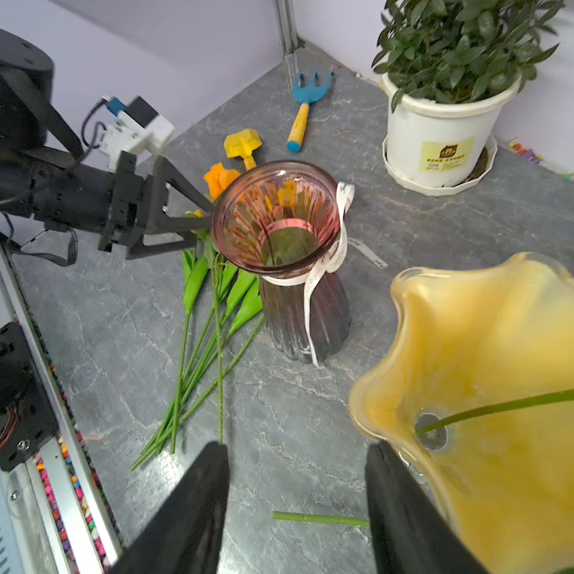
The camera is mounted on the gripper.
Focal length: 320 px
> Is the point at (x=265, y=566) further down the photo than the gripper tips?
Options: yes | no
yes
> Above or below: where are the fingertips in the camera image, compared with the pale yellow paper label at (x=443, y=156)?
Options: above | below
below
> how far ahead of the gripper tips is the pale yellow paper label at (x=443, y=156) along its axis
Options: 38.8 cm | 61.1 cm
38.8 cm
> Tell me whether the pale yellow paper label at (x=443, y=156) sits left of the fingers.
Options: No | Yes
No
